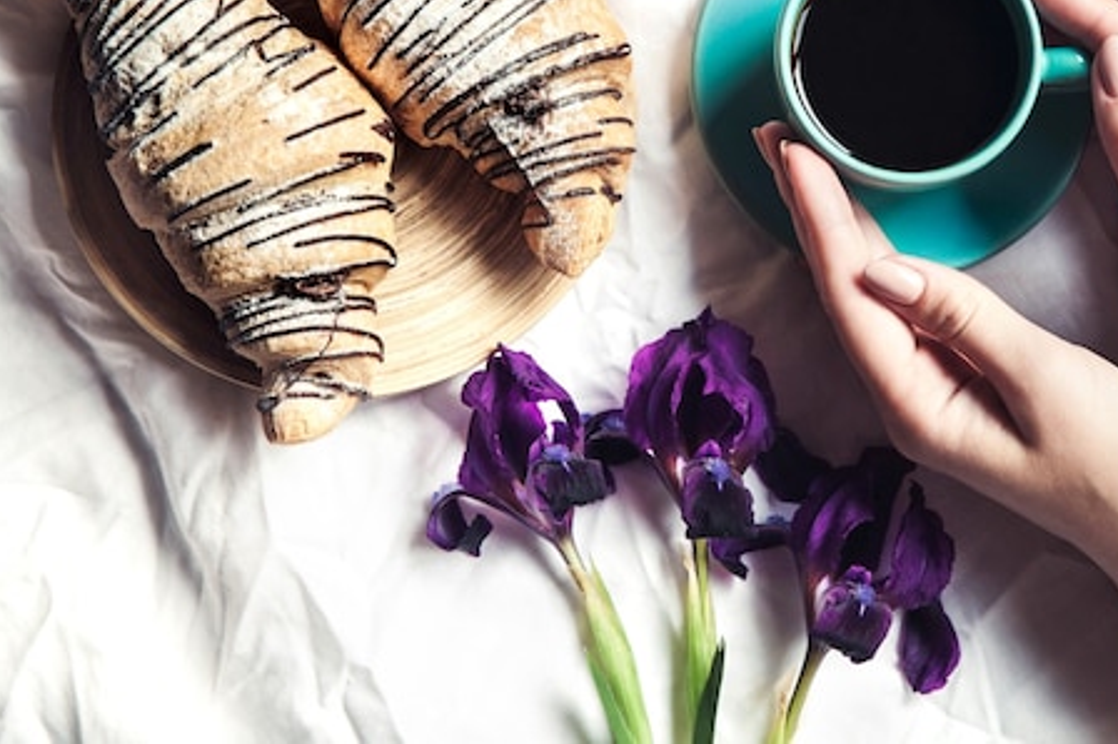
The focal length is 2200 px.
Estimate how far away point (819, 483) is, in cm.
77.2
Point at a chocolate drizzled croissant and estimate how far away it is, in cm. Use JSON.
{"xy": [220, 128], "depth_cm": 70.9}
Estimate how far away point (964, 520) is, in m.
0.792
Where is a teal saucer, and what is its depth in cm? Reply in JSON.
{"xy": [757, 101], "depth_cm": 77.4}
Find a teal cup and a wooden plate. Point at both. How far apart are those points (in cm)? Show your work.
Teal cup: at (914, 56), depth ≈ 73.6 cm
Wooden plate: at (430, 198), depth ≈ 76.8 cm
Offset across the image ≈ 17.3 cm
Depth offset = 76.8 − 73.6 = 3.2 cm
Total distance = √(offset across the image² + depth offset²) = √(17.3² + 3.2²) = 17.6 cm
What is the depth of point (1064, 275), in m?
0.795
